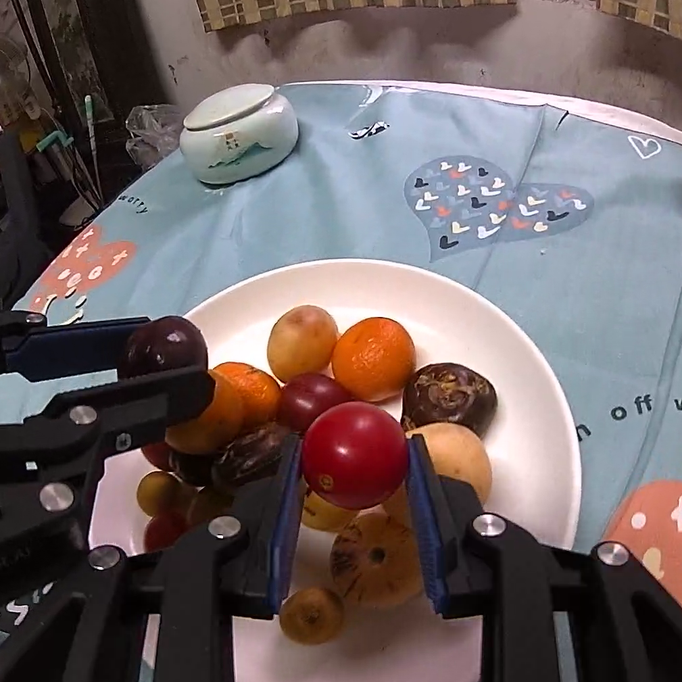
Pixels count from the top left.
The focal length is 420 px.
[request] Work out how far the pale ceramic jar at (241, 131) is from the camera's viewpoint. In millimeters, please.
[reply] approximately 370 millimeters
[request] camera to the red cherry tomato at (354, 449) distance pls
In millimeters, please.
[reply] approximately 104 millimeters
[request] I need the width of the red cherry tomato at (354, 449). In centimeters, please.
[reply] approximately 3 centimeters
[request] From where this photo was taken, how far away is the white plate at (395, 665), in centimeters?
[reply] approximately 14 centimeters
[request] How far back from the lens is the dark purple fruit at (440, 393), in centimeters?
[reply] approximately 19 centimeters
